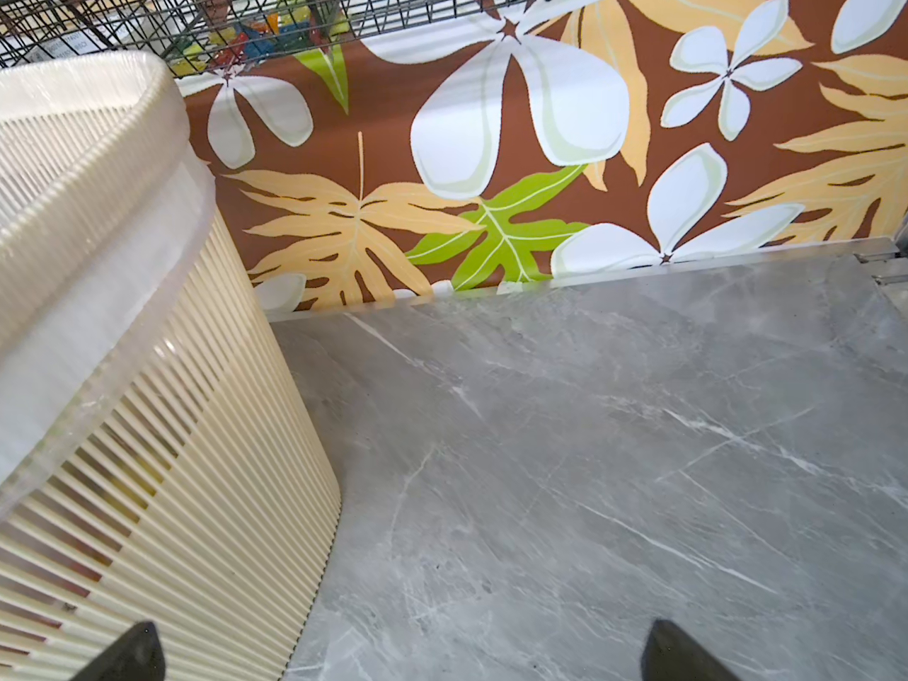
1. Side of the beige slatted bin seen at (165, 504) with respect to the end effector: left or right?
left
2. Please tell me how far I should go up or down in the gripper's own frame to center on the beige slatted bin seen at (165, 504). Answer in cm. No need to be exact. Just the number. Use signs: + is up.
-4
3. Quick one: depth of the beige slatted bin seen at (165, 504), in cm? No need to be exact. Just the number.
20
